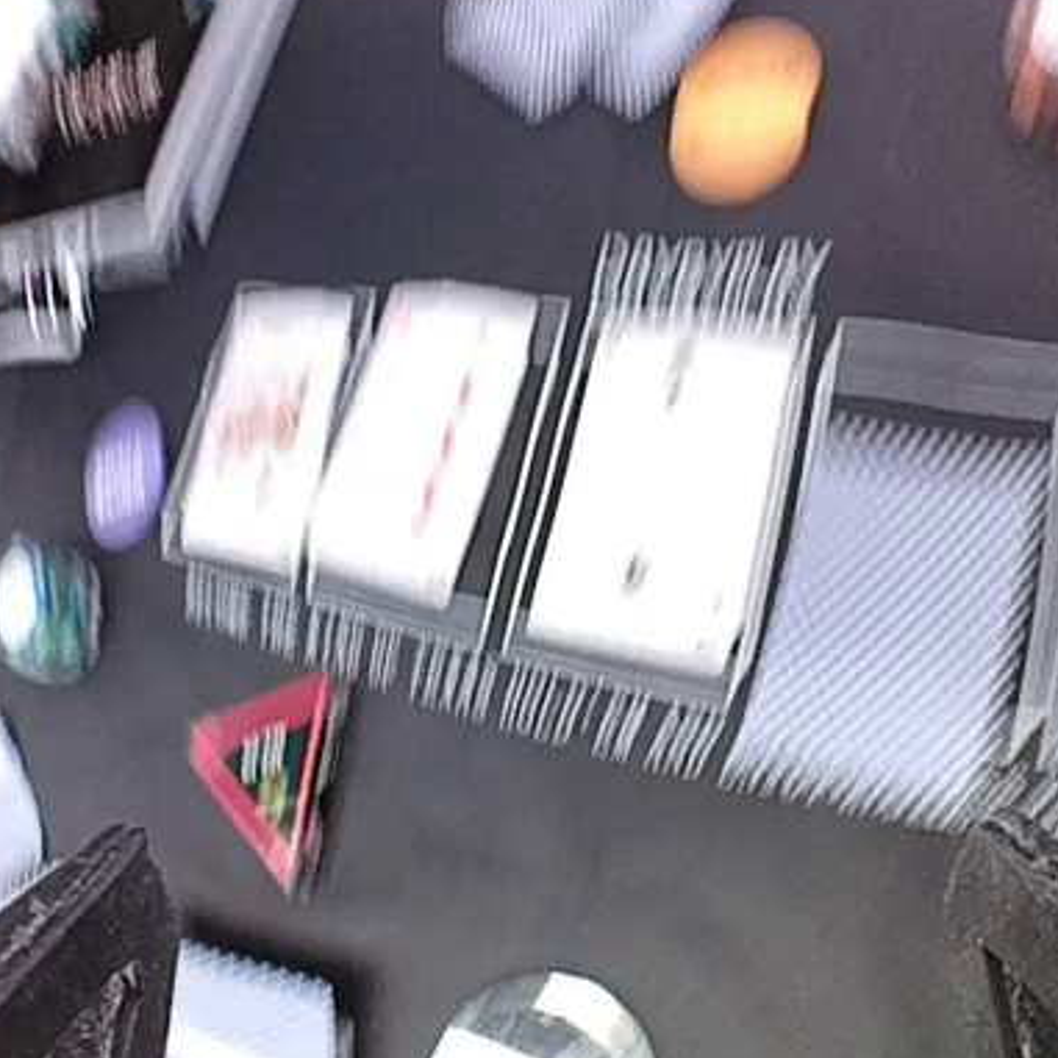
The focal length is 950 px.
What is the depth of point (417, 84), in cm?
38.3
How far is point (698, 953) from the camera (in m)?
0.216
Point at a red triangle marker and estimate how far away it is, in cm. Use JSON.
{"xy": [262, 753], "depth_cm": 28.1}
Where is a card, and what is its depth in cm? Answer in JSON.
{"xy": [412, 467], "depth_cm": 30.3}
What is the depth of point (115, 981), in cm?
8.1
